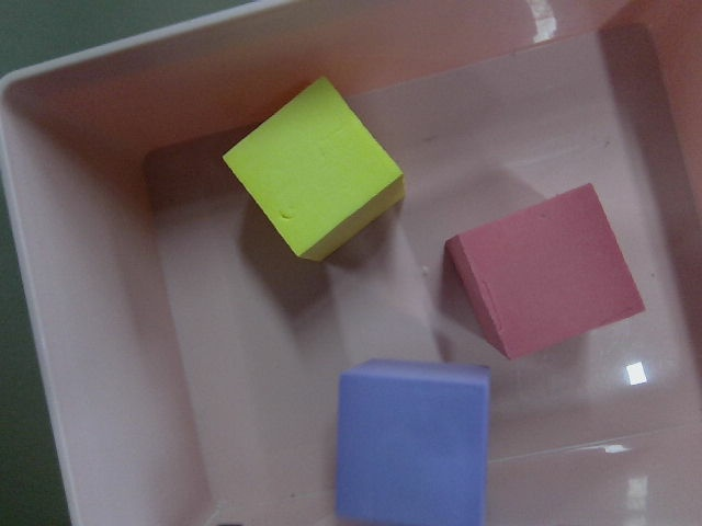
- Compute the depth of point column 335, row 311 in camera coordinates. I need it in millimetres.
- 292 mm
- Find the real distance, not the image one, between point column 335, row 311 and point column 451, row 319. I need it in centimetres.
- 6.6 cm
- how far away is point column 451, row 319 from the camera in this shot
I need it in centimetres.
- 28.5 cm
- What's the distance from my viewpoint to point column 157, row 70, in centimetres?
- 22.7 cm
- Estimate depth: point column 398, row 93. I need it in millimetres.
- 292 mm
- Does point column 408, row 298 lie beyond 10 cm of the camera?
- Yes
